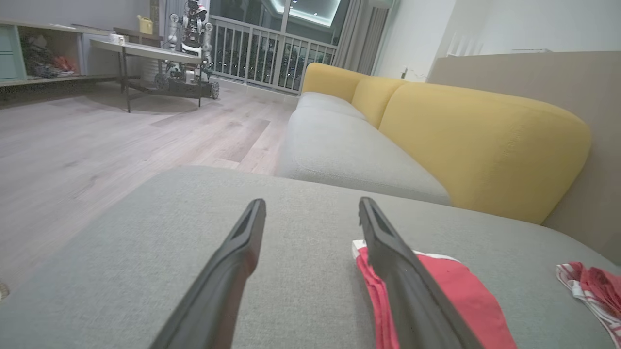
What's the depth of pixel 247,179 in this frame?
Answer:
47.2 centimetres
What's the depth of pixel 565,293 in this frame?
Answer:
33.4 centimetres
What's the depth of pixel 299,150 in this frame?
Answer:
78.2 centimetres
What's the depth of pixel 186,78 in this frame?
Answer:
245.0 centimetres
